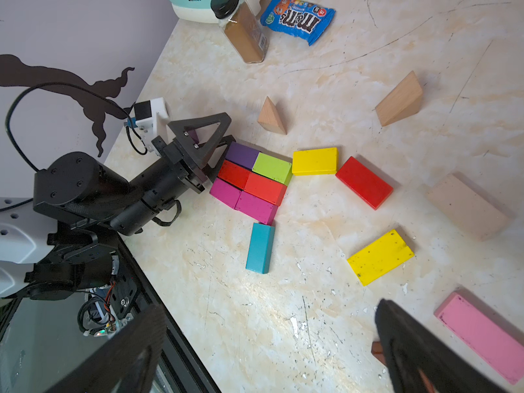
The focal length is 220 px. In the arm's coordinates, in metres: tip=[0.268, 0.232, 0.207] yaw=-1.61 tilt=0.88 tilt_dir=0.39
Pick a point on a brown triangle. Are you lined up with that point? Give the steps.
Brown triangle: at (400, 104)
Spot straight below the gripper: (344, 285)
Gap right in the image ≈ 0.085 m
Gap up in the image ≈ 0.186 m
Image right, in the arm's axes = (cos(yaw), sin(yaw)) = (cos(-1.61), sin(-1.61)) = (-0.039, -0.999)
Image up, in the arm's axes = (-sin(yaw), cos(yaw)) = (0.999, -0.039)
Move = gap right × image right + gap up × image up = 0.085 × (-0.039, -0.999) + 0.186 × (0.999, -0.039) = (0.182, -0.092) m
Target = tip + move = (0.268, 0.232) + (0.182, -0.092) = (0.450, 0.140) m
Length of the move = √(0.182² + (-0.092)²) = 0.204 m
Lined up (within 0.02 m)? 0.204 ≥ 0.02, so no
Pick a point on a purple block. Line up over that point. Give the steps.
Purple block: at (241, 154)
Spot straight below the gripper: (344, 285)
Gap right in the image ≈ -0.141 m
Gap up in the image ≈ 0.179 m
Image right, in the arm's axes = (cos(yaw), sin(yaw)) = (cos(-1.61), sin(-1.61)) = (-0.039, -0.999)
Image up, in the arm's axes = (-sin(yaw), cos(yaw)) = (0.999, -0.039)
Move = gap right × image right + gap up × image up = -0.141 × (-0.039, -0.999) + 0.179 × (0.999, -0.039) = (0.184, 0.134) m
Target = tip + move = (0.268, 0.232) + (0.184, 0.134) = (0.452, 0.366) m
Length of the move = √(0.184² + 0.134²) = 0.228 m
Lined up to begin with (within 0.02 m)? 0.228 ≥ 0.02, so no
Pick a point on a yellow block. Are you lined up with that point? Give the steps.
Yellow block: at (387, 252)
Spot straight below the gripper: (344, 285)
Gap right in the image ≈ 0.050 m
Gap up in the image ≈ 0.033 m
Image right, in the arm's axes = (cos(yaw), sin(yaw)) = (cos(-1.61), sin(-1.61)) = (-0.039, -0.999)
Image up, in the arm's axes = (-sin(yaw), cos(yaw)) = (0.999, -0.039)
Move = gap right × image right + gap up × image up = 0.050 × (-0.039, -0.999) + 0.033 × (0.999, -0.039) = (0.031, -0.051) m
Target = tip + move = (0.268, 0.232) + (0.031, -0.051) = (0.299, 0.181) m
Length of the move = √(0.031² + (-0.051)²) = 0.060 m
Lined up (within 0.02 m)? 0.060 ≥ 0.02, so no
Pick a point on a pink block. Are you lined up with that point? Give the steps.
Pink block: at (503, 352)
Spot straight below the gripper: (344, 285)
Gap right in the image ≈ 0.125 m
Gap up in the image ≈ -0.043 m
Image right, in the arm's axes = (cos(yaw), sin(yaw)) = (cos(-1.61), sin(-1.61)) = (-0.039, -0.999)
Image up, in the arm's axes = (-sin(yaw), cos(yaw)) = (0.999, -0.039)
Move = gap right × image right + gap up × image up = 0.125 × (-0.039, -0.999) + (-0.043) × (0.999, -0.039) = (-0.048, -0.123) m
Target = tip + move = (0.268, 0.232) + (-0.048, -0.123) = (0.220, 0.109) m
Length of the move = √((-0.048)² + (-0.123)²) = 0.132 m
Lined up (within 0.02 m)? 0.132 ≥ 0.02, so no
